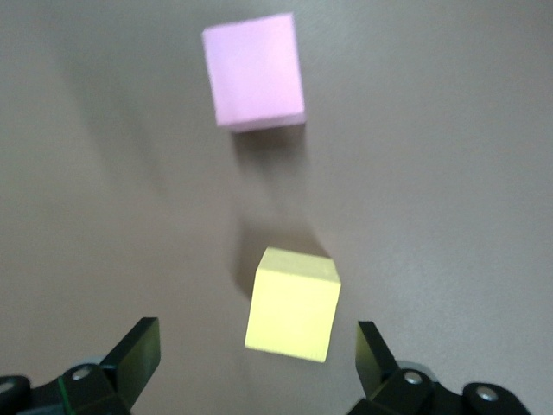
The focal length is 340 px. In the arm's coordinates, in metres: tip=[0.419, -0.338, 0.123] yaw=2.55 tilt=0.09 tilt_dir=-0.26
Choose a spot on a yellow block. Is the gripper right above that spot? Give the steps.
Yellow block: pixel (296, 287)
Going straight down, the gripper lands at: (272, 289)
Error right in the picture ≈ 0.017 m
Error up in the picture ≈ 0.002 m
Picture right, in the arm's axes = (cos(yaw), sin(yaw)) = (cos(2.55), sin(2.55)) = (-0.830, 0.558)
Picture up, in the arm's axes = (-sin(yaw), cos(yaw)) = (-0.558, -0.830)
Move = error right × picture right + error up × picture up = 0.017 × (-0.830, 0.558) + 0.002 × (-0.558, -0.830) = (-0.015, 0.008) m
New position = tip + move = (0.419, -0.338) + (-0.015, 0.008) = (0.404, -0.330) m
Length of the move = √((-0.015)² + 0.008²) = 0.017 m
Lined up (within 0.02 m)? 0.017 < 0.02, so yes
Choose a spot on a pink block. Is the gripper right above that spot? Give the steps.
Pink block: pixel (252, 60)
Going straight down, the gripper lands at: (272, 289)
Error right in the picture ≈ -0.011 m
Error up in the picture ≈ 0.152 m
Picture right, in the arm's axes = (cos(yaw), sin(yaw)) = (cos(2.55), sin(2.55)) = (-0.830, 0.558)
Picture up, in the arm's axes = (-sin(yaw), cos(yaw)) = (-0.558, -0.830)
Move = error right × picture right + error up × picture up = -0.011 × (-0.830, 0.558) + 0.152 × (-0.558, -0.830) = (-0.076, -0.132) m
New position = tip + move = (0.419, -0.338) + (-0.076, -0.132) = (0.343, -0.470) m
Length of the move = √((-0.076)² + (-0.132)²) = 0.152 m
Lined up (within 0.02 m)? 0.152 ≥ 0.02, so no
